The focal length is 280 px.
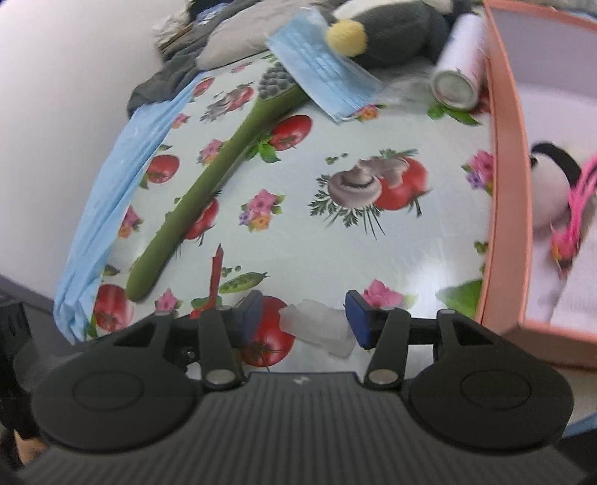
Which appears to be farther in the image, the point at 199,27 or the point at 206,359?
the point at 199,27

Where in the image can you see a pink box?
(503,187)

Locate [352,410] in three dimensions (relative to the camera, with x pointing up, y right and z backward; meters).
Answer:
(-0.038, 0.011, -0.050)

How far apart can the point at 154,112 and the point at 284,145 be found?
578 mm

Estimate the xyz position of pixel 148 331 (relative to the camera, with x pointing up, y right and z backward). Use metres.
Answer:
(-0.035, -0.055, -0.083)

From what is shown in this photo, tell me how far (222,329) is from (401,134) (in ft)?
0.921

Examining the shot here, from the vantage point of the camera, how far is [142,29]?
1.244 m

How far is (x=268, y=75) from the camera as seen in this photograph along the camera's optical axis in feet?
1.240

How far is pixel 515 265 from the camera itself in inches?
3.63

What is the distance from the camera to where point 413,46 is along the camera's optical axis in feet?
0.937

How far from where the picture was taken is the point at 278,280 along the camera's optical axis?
26.3cm

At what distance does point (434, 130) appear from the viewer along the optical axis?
0.884 feet

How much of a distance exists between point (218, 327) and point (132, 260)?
0.348 meters

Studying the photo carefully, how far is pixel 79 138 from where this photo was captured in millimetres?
1021

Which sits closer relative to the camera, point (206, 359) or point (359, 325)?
point (206, 359)

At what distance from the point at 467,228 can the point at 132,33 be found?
2035 mm

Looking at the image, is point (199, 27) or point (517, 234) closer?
point (517, 234)

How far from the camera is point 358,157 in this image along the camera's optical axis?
293 mm
